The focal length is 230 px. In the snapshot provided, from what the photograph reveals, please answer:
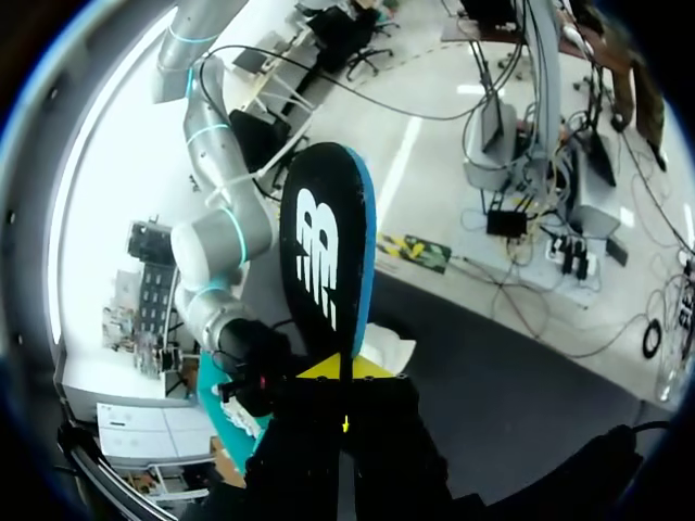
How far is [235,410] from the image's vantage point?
53.4 cm

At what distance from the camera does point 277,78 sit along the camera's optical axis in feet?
6.232

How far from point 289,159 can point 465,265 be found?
190.5 centimetres

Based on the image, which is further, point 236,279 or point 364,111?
point 236,279

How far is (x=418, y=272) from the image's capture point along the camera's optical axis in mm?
1201

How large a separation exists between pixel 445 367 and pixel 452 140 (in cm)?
140.8

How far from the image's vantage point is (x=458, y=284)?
1052mm

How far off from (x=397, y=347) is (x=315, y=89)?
3.376 metres

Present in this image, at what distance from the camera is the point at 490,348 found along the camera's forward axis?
310 mm

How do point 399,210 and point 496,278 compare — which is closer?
point 496,278

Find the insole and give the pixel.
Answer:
(327,250)

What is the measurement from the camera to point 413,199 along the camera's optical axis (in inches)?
51.78

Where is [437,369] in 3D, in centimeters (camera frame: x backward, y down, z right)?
(-35.6, 18.3, 15.7)

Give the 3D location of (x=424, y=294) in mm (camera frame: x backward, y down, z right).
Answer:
(-408, 52, 140)

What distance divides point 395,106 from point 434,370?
1965mm

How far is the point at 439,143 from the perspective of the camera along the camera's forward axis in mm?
1270

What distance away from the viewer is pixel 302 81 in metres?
2.473

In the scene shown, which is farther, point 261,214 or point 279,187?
point 279,187
